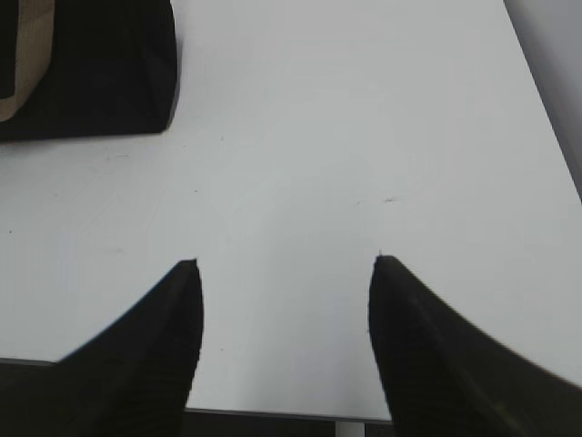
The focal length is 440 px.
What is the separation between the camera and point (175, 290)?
98mm

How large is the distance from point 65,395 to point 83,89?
0.35 m

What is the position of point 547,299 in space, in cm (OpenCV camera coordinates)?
(18.2, 7.0, 32.1)

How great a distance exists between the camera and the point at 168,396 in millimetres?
89

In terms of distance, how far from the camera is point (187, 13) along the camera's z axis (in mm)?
502

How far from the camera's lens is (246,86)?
17.42 inches

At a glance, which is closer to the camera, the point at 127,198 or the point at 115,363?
the point at 115,363

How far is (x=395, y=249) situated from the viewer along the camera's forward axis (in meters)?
0.35

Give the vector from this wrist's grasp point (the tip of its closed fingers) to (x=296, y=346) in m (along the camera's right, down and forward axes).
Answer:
(0.004, 0.075, 0.190)

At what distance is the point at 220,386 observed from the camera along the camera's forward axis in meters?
0.30

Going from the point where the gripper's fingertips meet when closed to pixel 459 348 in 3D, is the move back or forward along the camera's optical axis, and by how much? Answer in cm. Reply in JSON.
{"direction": "back", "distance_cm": 4.4}

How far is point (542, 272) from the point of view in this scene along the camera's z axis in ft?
1.09

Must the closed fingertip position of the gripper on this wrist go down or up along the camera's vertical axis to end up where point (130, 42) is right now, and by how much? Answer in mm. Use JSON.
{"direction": "up", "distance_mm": 146}

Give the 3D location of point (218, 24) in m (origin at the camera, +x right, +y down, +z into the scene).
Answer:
(-0.082, -0.195, 0.493)

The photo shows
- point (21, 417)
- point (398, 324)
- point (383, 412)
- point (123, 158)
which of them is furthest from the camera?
point (123, 158)

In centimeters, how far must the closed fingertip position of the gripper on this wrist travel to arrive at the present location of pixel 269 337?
20.7

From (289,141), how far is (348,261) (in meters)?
0.13

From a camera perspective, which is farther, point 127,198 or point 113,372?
point 127,198

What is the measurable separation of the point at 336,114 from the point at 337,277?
165 mm

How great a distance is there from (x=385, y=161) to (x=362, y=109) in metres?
0.06

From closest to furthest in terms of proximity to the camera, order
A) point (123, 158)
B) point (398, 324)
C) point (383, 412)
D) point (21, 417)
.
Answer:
point (21, 417) → point (398, 324) → point (383, 412) → point (123, 158)

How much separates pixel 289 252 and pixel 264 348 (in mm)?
74

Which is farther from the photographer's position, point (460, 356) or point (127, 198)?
point (127, 198)

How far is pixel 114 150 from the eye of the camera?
40.1cm

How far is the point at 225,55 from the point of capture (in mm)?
467

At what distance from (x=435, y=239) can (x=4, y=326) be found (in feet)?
1.06

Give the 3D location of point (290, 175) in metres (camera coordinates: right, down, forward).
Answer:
(-0.002, -0.023, 0.387)
